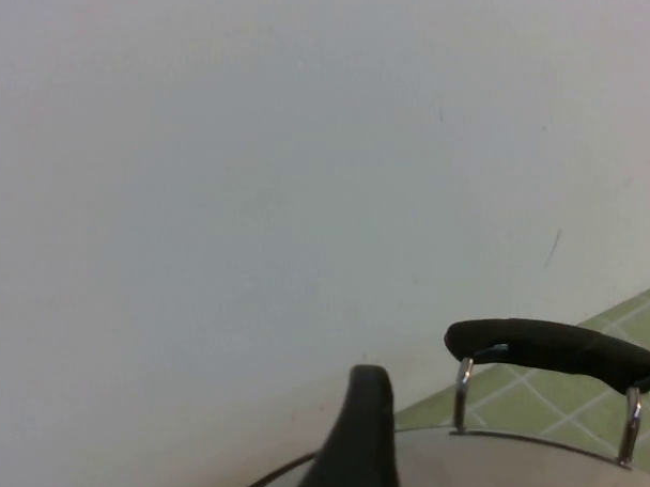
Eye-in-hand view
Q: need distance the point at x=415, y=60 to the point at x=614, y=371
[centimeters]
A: About 17.8 cm.
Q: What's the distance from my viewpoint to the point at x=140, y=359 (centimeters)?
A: About 35.1 cm.
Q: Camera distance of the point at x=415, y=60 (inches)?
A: About 13.2 in.
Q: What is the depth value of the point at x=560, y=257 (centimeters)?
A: About 46.0 cm.
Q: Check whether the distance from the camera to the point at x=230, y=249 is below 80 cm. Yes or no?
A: Yes.
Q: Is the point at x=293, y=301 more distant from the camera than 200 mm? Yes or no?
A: Yes.
